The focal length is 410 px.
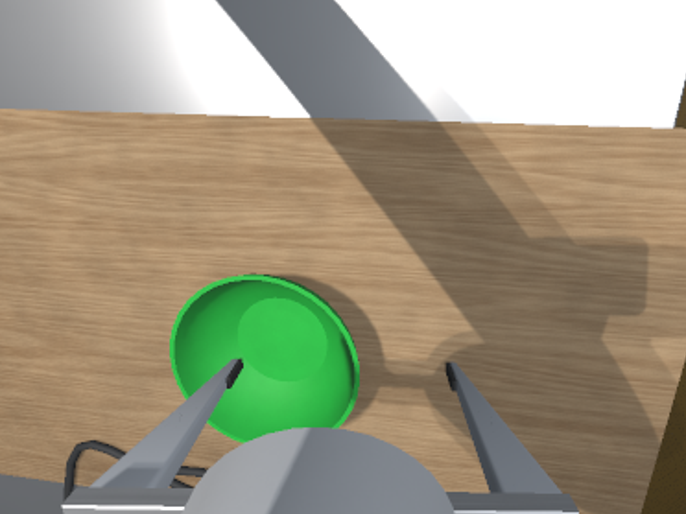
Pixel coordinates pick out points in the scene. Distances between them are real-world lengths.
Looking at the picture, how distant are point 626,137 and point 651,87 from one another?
0.027 meters

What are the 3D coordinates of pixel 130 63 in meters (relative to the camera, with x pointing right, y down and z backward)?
(-0.129, -0.118, -0.263)

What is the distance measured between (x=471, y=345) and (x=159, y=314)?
0.730ft

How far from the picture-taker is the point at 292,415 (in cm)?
28.7

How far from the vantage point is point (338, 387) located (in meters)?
0.274

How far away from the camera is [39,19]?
267mm

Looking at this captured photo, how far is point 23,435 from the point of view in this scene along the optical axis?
373 millimetres

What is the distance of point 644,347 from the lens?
24.5 centimetres

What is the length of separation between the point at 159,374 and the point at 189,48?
23.1 cm

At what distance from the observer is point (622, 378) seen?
0.830 ft

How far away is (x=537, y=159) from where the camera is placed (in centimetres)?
22.8

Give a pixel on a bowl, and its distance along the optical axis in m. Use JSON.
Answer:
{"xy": [273, 350], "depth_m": 0.294}

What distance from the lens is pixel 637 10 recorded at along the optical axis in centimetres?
20.0

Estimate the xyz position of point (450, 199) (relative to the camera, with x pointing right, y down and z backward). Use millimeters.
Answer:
(66, -34, -244)
